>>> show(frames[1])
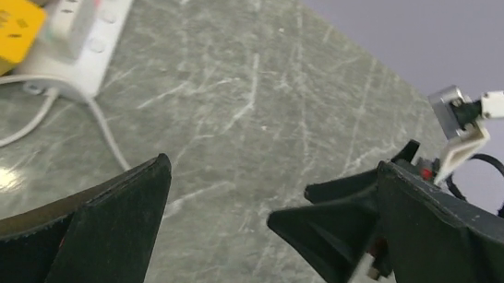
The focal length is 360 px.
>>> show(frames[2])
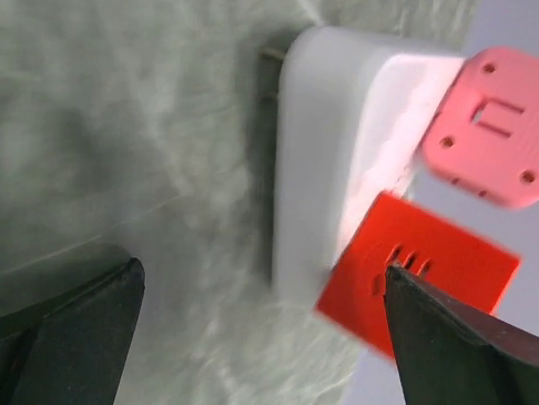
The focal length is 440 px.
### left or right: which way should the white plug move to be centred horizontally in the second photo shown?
Left.

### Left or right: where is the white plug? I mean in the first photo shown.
Left.

